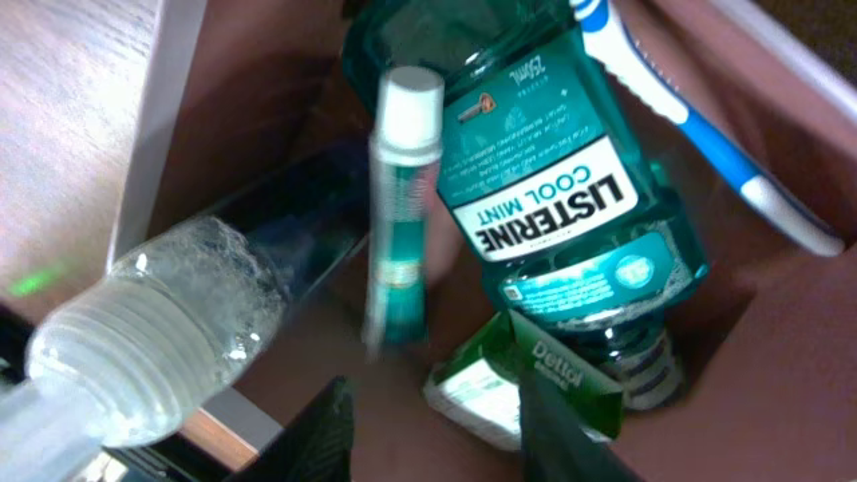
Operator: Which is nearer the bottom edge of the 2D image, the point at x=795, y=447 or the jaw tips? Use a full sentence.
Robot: The point at x=795, y=447 is nearer the bottom of the 2D image than the jaw tips.
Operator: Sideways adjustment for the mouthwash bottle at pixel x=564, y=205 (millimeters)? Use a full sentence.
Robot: Centering the tool tip on the mouthwash bottle at pixel x=564, y=205 calls for a sideways translation of 44 millimeters right.
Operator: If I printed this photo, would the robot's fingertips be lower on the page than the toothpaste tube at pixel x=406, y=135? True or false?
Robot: True.
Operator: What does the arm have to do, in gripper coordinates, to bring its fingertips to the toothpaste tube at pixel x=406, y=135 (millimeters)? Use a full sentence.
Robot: In the end effector's own frame, reaching the toothpaste tube at pixel x=406, y=135 takes a move of 6 millimeters left, 45 millimeters up and 61 millimeters forward.
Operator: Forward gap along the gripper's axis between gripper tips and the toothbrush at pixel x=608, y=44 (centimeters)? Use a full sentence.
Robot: The approach depth from the fingertips to the toothbrush at pixel x=608, y=44 is about 5.5 centimeters.
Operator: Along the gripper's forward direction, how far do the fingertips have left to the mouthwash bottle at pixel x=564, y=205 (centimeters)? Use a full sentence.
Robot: Measured along the approach axis, the fingertips are short of the mouthwash bottle at pixel x=564, y=205 by 5.9 centimeters.
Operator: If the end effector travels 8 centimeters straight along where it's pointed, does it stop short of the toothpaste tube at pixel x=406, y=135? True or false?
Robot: False.
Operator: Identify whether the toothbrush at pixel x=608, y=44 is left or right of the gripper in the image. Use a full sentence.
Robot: From the hand's current position, the toothbrush at pixel x=608, y=44 is to the right.
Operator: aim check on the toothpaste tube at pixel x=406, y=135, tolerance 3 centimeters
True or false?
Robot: False.
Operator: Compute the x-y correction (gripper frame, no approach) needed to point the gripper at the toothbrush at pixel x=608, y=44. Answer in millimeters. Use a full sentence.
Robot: To center the toothbrush at pixel x=608, y=44 on the tool axis, the gripper moves 49 millimeters right and 71 millimeters up.
